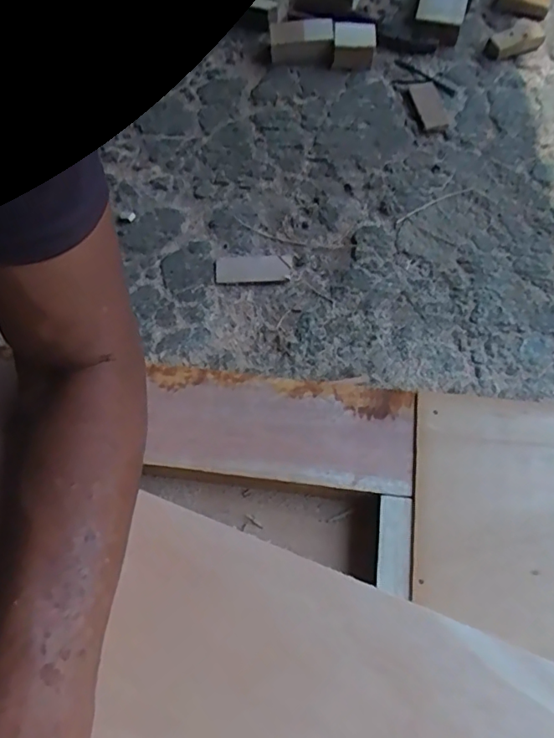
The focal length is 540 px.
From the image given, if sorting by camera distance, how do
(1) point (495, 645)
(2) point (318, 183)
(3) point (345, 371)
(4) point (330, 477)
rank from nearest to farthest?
(1) point (495, 645) < (4) point (330, 477) < (3) point (345, 371) < (2) point (318, 183)

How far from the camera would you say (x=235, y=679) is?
314 mm

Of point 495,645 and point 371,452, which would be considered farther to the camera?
point 371,452

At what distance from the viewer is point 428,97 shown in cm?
66.4

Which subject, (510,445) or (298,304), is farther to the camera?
(298,304)

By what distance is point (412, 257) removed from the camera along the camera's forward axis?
1.868 ft

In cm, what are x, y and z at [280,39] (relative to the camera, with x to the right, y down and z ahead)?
(0.5, -43.2, 70.2)

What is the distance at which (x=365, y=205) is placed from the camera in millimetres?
610

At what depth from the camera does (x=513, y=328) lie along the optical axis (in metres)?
0.525

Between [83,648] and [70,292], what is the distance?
190mm

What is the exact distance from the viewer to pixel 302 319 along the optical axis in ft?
1.781

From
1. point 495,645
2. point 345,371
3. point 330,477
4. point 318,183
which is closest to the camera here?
point 495,645

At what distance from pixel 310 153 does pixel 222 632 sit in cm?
52.5

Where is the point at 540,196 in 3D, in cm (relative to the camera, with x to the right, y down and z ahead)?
(29.8, -19.6, 60.7)

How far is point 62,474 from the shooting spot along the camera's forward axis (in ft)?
0.981

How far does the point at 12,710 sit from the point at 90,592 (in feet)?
0.195

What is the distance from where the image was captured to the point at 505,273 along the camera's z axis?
560 mm

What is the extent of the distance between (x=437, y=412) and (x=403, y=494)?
6.4 centimetres

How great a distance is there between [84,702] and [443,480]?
0.817 feet

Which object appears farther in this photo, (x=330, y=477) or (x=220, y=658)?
(x=330, y=477)

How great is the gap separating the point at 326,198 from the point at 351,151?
7.8 cm

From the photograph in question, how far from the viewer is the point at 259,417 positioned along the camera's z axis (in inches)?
15.13

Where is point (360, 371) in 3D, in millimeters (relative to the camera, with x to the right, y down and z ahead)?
(79, 3, 510)
